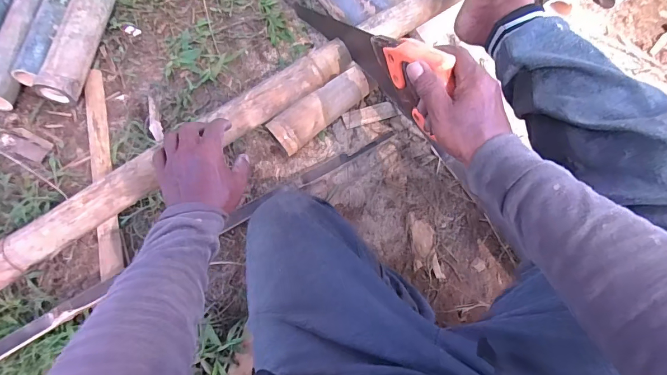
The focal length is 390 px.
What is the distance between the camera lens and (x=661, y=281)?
9.63 inches

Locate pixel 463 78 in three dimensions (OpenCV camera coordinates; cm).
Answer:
(12.3, -10.4, 37.0)

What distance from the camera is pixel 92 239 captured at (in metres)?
0.704

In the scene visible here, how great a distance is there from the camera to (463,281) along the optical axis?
66.4 cm

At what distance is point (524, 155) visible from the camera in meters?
0.333

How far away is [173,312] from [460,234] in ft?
1.697

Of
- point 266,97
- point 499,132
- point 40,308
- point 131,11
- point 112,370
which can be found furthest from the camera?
point 131,11

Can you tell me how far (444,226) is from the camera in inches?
27.49

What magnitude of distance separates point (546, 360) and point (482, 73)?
0.891 ft

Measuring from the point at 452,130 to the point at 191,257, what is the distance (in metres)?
0.275

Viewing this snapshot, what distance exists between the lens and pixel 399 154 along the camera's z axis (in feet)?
2.455

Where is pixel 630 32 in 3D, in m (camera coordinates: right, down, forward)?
(0.641, -0.334, 0.840)

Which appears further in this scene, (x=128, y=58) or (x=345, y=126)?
(x=128, y=58)

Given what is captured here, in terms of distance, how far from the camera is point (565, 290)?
29.6 centimetres

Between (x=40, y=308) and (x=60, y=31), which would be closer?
(x=40, y=308)

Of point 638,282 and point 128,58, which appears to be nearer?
point 638,282

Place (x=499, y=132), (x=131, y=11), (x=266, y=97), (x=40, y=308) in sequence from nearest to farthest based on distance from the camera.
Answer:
(x=499, y=132)
(x=266, y=97)
(x=40, y=308)
(x=131, y=11)

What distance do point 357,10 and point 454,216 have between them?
396 millimetres

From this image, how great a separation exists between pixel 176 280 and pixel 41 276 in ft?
1.680

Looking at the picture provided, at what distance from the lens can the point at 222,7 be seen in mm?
886

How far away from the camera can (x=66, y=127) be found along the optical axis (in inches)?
31.36

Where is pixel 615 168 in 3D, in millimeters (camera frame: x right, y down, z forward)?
(275, -19, 379)

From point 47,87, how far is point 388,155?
661mm
